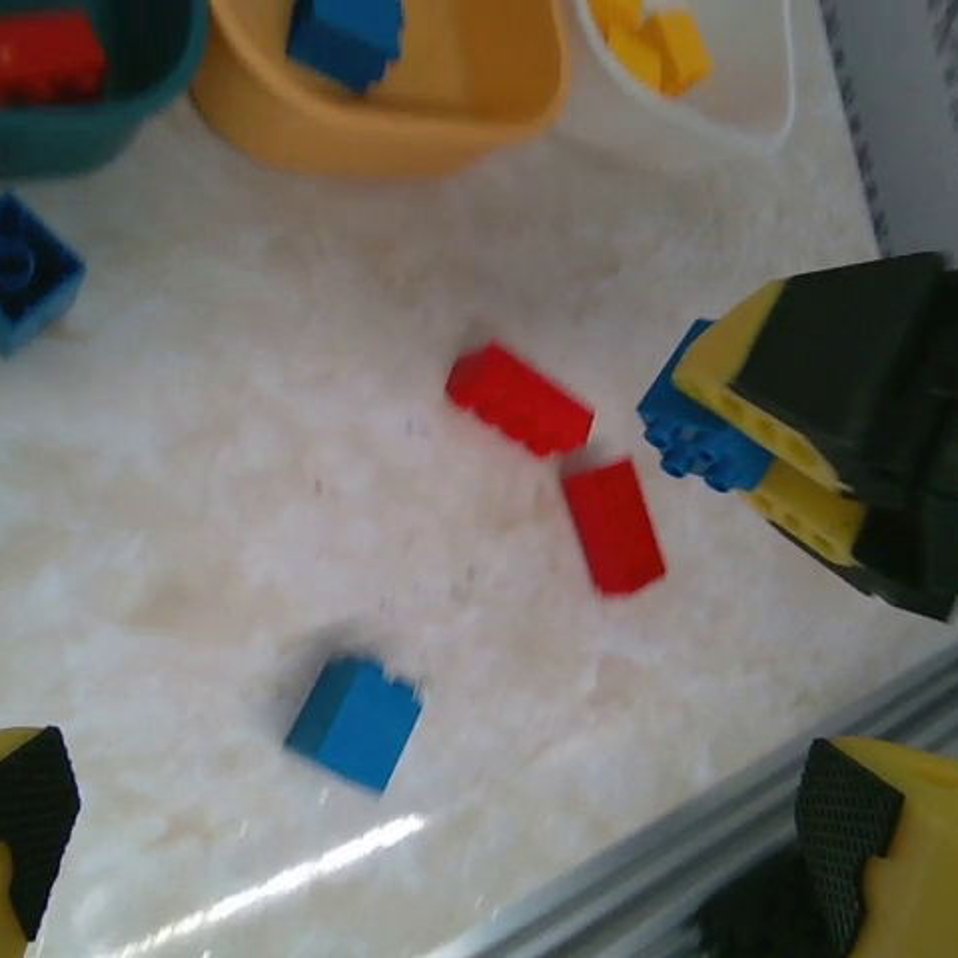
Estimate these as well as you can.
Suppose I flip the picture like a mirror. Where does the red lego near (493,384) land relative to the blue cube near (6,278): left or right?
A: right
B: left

B: left

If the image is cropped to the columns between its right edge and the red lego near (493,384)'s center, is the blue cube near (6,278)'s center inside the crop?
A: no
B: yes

A: no

